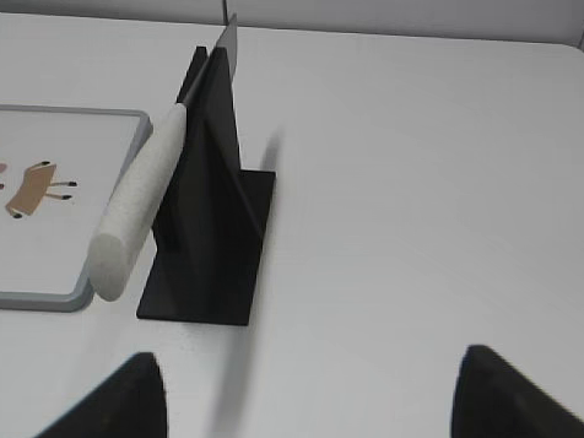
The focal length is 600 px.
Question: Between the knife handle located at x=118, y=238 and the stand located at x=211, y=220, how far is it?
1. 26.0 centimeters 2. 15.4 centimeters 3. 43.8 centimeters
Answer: 2. 15.4 centimeters

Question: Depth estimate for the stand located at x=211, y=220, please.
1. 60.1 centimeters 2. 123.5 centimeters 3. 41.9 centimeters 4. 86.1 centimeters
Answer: 3. 41.9 centimeters

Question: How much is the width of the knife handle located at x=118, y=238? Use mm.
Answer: 21 millimeters

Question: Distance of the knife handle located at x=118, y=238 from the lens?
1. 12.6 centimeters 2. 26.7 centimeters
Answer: 2. 26.7 centimeters

